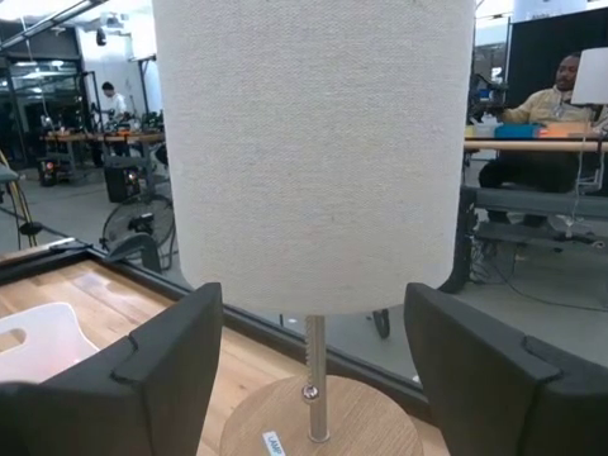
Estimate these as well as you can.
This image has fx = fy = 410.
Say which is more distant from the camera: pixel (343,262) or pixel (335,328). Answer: pixel (335,328)
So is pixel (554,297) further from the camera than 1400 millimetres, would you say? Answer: yep
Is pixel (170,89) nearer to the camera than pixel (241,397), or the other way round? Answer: pixel (170,89)
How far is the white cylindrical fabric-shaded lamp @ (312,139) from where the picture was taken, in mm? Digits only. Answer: 178
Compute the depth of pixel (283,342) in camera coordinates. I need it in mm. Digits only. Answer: 446
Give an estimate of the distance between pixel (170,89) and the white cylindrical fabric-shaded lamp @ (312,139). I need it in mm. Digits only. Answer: 69
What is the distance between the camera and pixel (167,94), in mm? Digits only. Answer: 183
